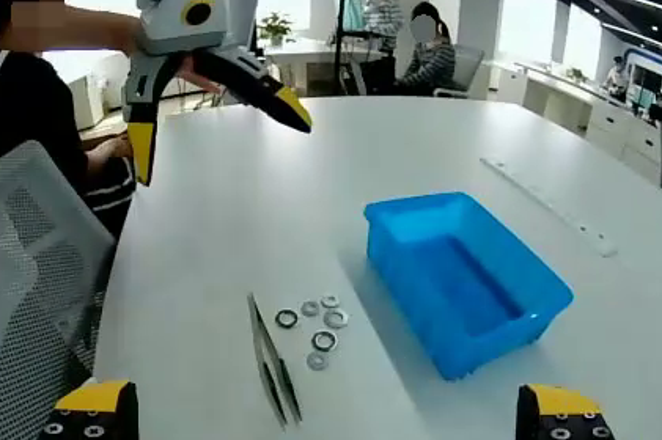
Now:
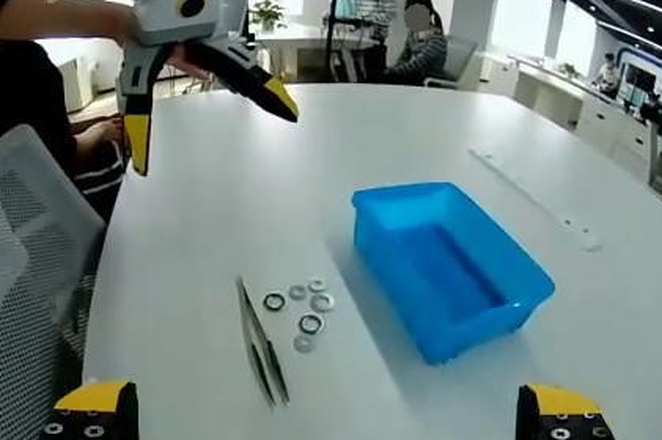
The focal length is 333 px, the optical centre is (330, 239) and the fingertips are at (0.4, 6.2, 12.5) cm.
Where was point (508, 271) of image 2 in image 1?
[525, 281]
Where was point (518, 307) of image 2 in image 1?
[535, 318]
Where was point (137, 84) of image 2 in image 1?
[142, 92]
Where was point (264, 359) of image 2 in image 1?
[276, 378]
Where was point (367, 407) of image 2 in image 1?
[381, 423]
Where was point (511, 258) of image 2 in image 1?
[528, 268]
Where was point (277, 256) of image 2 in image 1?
[289, 272]
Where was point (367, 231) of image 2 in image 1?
[380, 245]
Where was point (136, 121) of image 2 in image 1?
[139, 129]
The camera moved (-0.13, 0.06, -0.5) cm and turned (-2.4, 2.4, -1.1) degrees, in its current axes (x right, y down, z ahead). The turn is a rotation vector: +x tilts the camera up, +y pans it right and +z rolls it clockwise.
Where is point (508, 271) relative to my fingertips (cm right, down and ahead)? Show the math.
Same point in image 1: (525, 281)
Lens distortion: too large to triangulate
Depth ≈ 26.9 cm
Right of the camera ≈ 16.0 cm
Down from the camera ≈ 2.8 cm
From the fingertips = (right, down, depth) − fingertips = (16.0, 2.8, 26.9) − (0.4, 6.2, 12.5) = (15.6, -3.4, 14.4) cm
Between the fingers? no
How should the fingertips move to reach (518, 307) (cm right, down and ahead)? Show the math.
Same point in image 1: (535, 318)
Lens distortion: too large to triangulate
Depth ≈ 20.5 cm
Right of the camera ≈ 13.2 cm
Down from the camera ≈ 4.8 cm
From the fingertips = (right, down, depth) − fingertips = (13.2, 4.8, 20.5) − (0.4, 6.2, 12.5) = (12.8, -1.4, 8.0) cm
Between the fingers? no
